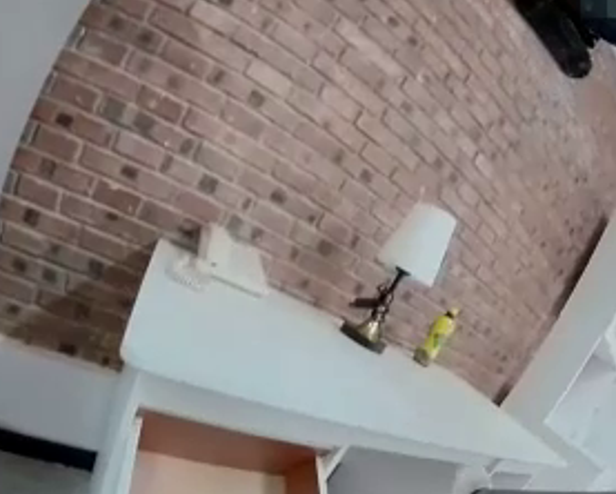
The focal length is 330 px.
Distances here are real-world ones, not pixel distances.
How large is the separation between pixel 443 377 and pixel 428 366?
6.8cm

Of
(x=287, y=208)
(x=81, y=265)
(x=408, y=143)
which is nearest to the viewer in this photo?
(x=81, y=265)

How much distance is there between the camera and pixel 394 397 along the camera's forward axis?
0.540 m

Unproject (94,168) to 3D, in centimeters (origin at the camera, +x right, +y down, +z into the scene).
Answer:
(-48.5, -20.4, 73.2)

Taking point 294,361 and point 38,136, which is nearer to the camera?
point 294,361

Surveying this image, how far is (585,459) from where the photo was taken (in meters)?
1.058

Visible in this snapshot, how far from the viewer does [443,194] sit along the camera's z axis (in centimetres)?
111.9

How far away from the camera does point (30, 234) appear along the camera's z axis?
69.2 cm

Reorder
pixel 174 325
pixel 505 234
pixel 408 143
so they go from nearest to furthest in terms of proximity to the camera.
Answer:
pixel 174 325
pixel 408 143
pixel 505 234

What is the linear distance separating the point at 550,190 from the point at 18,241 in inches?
74.01

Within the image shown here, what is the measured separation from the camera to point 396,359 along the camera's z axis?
0.901 m

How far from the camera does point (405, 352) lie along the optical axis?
1122 mm

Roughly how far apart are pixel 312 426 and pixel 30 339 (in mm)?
799

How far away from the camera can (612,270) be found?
4.553 feet

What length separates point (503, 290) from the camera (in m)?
1.366

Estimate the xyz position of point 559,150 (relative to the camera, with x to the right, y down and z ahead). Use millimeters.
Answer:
(1080, -490, 1313)

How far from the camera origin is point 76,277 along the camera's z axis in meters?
0.751

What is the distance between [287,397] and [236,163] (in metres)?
0.656

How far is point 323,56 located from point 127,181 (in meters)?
0.576

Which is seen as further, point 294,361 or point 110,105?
point 110,105

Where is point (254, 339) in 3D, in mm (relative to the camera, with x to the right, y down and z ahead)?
(-77, 129, 462)

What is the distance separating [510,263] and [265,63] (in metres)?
1.204
